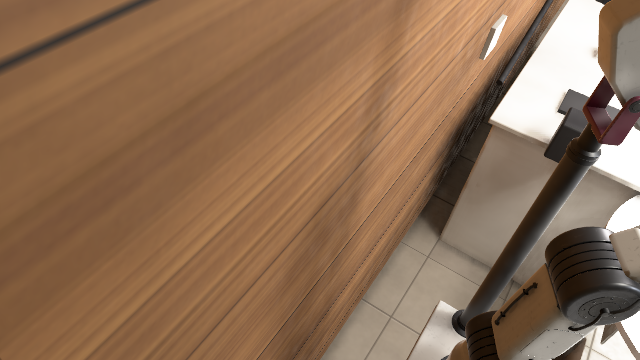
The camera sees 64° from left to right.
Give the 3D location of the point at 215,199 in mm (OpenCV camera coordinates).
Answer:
(-129, 24, 636)

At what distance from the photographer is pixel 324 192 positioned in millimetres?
1023

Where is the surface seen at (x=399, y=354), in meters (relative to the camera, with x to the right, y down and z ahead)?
(0.331, 0.727, 2.142)

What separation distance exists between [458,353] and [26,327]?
41.89 inches

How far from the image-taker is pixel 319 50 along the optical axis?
69.0cm

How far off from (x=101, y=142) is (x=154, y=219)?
0.463 ft

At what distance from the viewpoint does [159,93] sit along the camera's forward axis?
450 millimetres

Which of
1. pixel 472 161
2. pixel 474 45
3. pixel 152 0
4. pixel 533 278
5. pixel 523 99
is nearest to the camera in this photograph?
pixel 152 0

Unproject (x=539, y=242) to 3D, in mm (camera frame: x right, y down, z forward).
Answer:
(959, 273, 2246)

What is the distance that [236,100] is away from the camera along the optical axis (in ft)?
1.861

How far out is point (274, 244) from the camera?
911 mm

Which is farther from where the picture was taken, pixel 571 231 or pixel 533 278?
pixel 533 278

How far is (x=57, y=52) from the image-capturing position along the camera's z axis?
34.2 cm

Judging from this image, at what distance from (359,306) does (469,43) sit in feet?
4.022

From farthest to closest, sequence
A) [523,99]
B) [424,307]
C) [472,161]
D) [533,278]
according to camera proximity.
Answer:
[472,161] → [424,307] → [523,99] → [533,278]

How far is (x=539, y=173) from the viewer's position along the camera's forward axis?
2.048m

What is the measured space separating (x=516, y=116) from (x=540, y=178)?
26.9 centimetres

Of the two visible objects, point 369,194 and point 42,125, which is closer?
point 42,125

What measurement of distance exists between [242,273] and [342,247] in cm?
61.2

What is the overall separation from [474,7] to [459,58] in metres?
0.196

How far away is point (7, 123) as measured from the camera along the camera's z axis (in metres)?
0.335

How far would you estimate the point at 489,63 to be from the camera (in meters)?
2.250

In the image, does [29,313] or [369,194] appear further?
[369,194]
